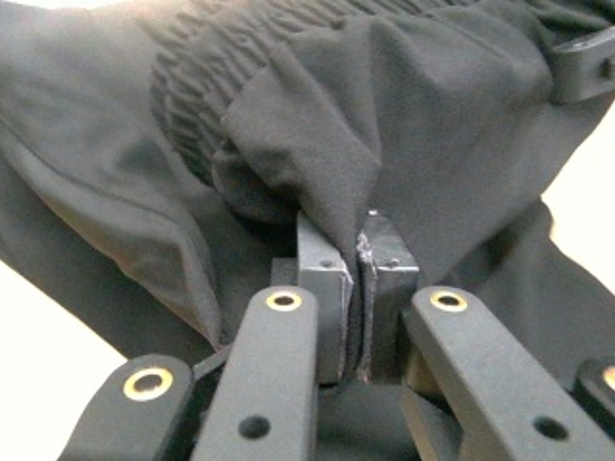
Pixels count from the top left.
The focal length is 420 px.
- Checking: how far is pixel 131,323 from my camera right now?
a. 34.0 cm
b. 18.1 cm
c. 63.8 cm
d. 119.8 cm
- b.
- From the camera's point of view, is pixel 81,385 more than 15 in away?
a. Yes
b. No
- b.
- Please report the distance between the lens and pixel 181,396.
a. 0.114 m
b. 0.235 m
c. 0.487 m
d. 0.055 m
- d.
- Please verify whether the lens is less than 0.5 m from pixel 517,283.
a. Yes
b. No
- a.
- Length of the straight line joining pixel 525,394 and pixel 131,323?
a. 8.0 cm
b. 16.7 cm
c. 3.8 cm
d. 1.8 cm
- b.
